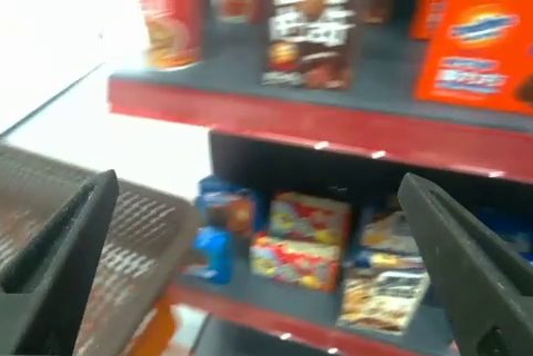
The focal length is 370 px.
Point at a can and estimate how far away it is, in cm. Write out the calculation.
Location: (167, 29)
Edges: (149, 35), (200, 35)
Size in the image = 200 - 149 = 51 px
Real size ~ 5.7 cm
Distance = focal length * real size / size in the image = 370 * 5.7 / 51 = 41.4 cm
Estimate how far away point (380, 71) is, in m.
0.395
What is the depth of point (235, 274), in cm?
69.4
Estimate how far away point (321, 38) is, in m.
0.341
